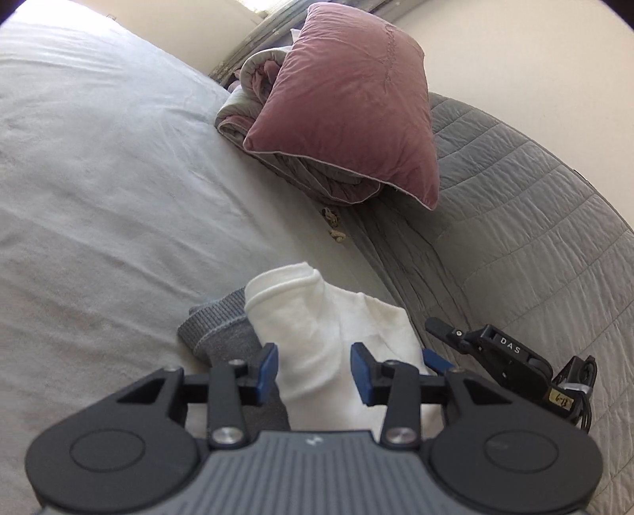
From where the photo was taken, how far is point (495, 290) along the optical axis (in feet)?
1.751

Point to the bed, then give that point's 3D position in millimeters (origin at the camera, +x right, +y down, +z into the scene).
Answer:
[99, 178], at (-216, -100, 227)

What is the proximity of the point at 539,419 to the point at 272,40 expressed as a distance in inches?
88.69

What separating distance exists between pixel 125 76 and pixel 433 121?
1007 mm

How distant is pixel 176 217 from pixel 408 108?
19.38 inches

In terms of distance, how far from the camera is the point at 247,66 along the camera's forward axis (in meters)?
0.575

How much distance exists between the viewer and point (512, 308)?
499 millimetres

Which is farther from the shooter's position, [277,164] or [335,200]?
[335,200]

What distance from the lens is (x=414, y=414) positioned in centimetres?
6.8

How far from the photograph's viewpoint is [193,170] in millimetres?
385

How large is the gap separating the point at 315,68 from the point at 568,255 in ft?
2.238

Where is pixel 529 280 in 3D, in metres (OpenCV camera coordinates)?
(0.459, 0.003, 0.510)

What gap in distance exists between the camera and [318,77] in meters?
0.478

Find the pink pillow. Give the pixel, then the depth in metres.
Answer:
(349, 103), 0.483 metres

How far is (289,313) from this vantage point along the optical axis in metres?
0.191

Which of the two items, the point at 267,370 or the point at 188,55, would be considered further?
the point at 188,55

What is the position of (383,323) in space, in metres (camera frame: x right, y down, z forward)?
(0.066, 0.043, 0.278)

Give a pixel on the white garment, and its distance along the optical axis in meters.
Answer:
[329,329], 0.190 meters

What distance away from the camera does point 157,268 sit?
8.98 inches

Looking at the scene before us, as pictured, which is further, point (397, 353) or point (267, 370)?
point (397, 353)
